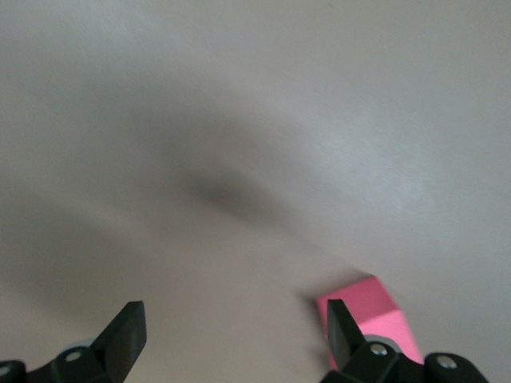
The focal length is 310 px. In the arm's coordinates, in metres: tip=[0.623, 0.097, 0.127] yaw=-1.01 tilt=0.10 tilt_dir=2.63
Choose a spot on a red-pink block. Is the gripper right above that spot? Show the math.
Red-pink block: at (377, 314)
Going straight down, the gripper lands at: (256, 233)
Error right in the picture ≈ 0.098 m
Error up in the picture ≈ -0.050 m
Picture right, in the arm's axes = (cos(yaw), sin(yaw)) = (cos(-1.01), sin(-1.01)) = (0.532, -0.847)
Picture up, in the arm's axes = (-sin(yaw), cos(yaw)) = (0.847, 0.532)
Move = error right × picture right + error up × picture up = 0.098 × (0.532, -0.847) + (-0.050) × (0.847, 0.532) = (0.010, -0.110) m
New position = tip + move = (0.623, 0.097) + (0.010, -0.110) = (0.633, -0.013) m
Length of the move = √(0.010² + (-0.110)²) = 0.110 m
Lined up (within 0.02 m)? 0.110 ≥ 0.02, so no
